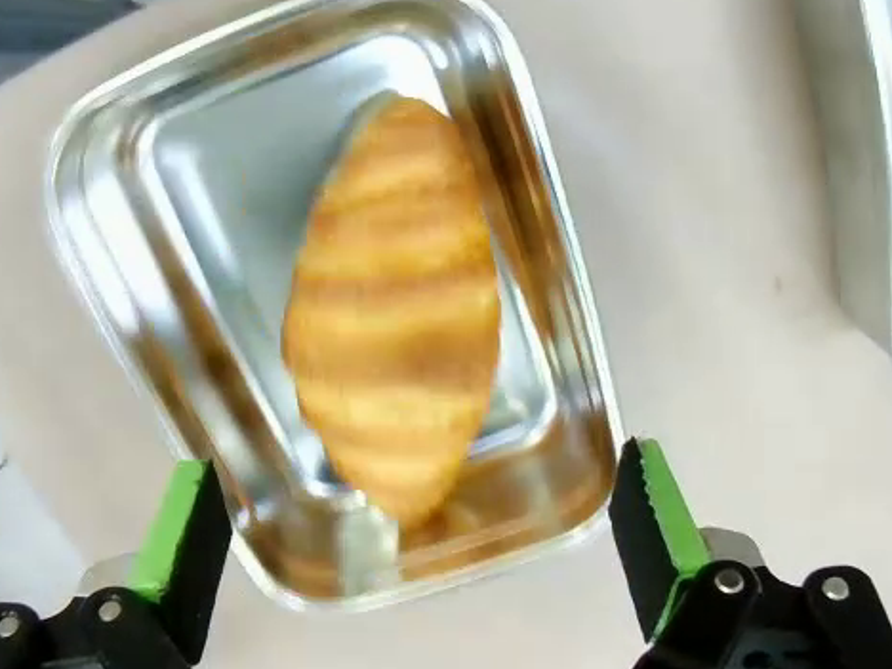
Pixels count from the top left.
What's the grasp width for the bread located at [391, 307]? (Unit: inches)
2.5 in.

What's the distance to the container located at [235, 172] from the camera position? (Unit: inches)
8.7 in.

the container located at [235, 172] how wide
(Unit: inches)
5.0 in.

